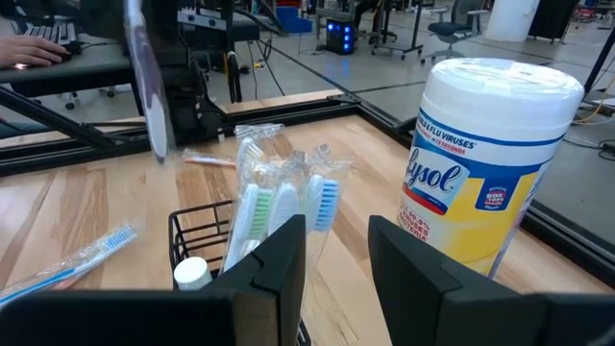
Looking at this frame, how far are the fingertips from the toothbrush at <323, 187>, in millimetres?
Around 47 mm.

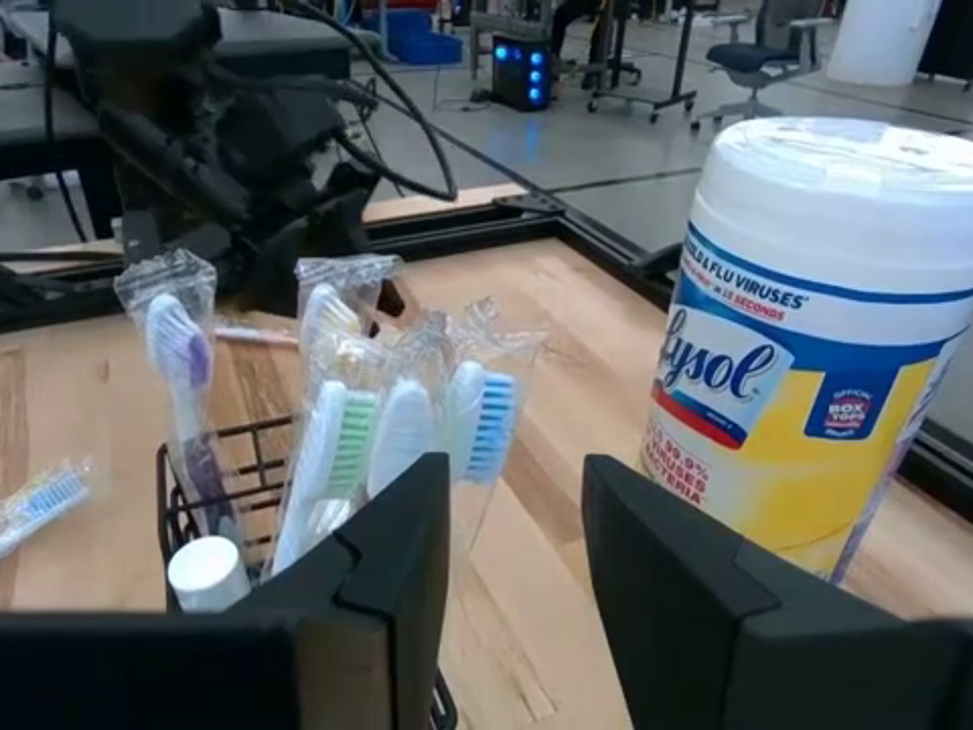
Looking at this frame, how far are the fingertips from the white cylindrical canister at <856, 220>, in millimetres?
Around 164 mm.

